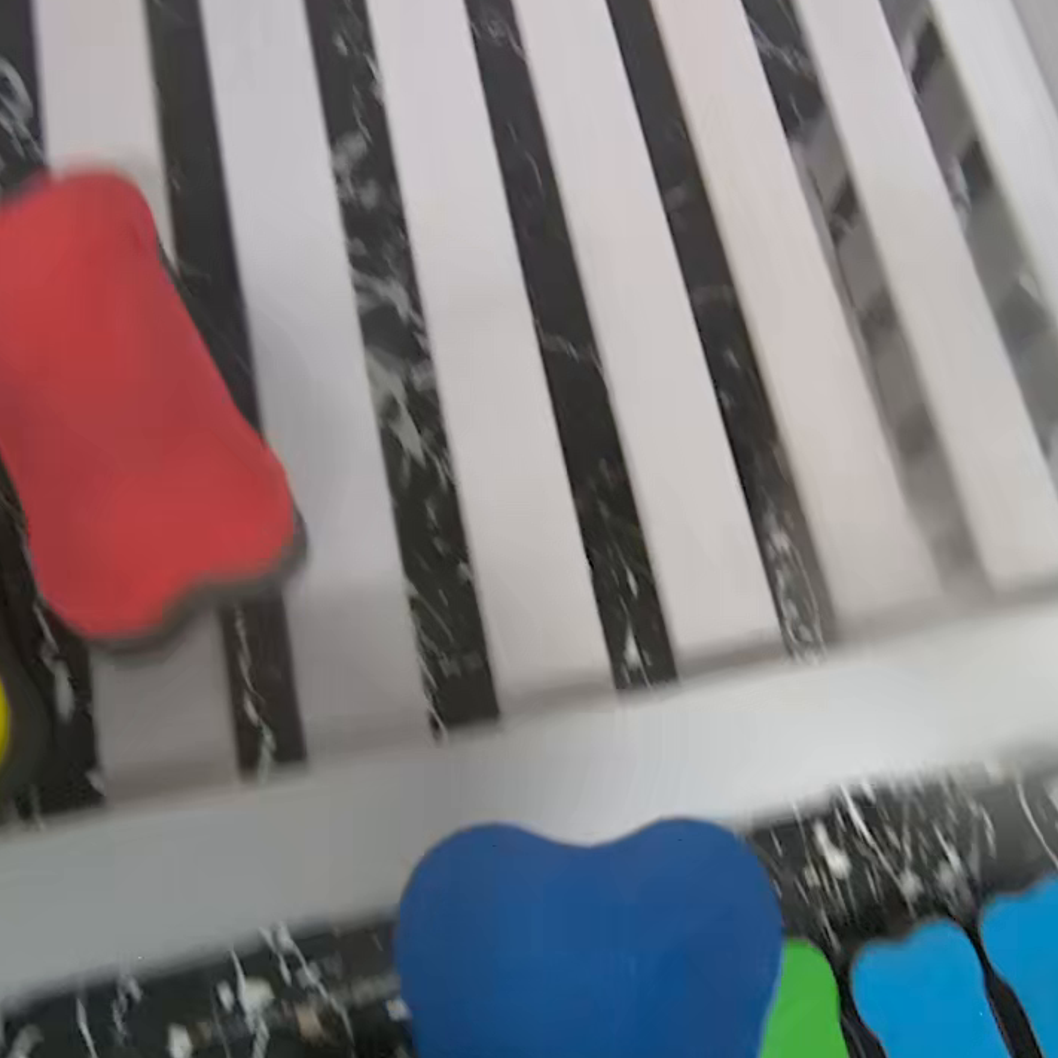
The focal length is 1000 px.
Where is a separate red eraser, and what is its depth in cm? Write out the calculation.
Location: (37, 284)
Opposite edges: (9, 198), (198, 611)
Size in pixels = sqrt((198 - 9)^2 + (611 - 198)^2) = 454 px
Real size: about 6.9 cm
Depth = focal length * real size / size in pixels = 1000 * 6.9 / 454 = 15.2 cm
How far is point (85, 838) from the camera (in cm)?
13.8
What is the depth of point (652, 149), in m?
0.210
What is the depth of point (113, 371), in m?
0.147
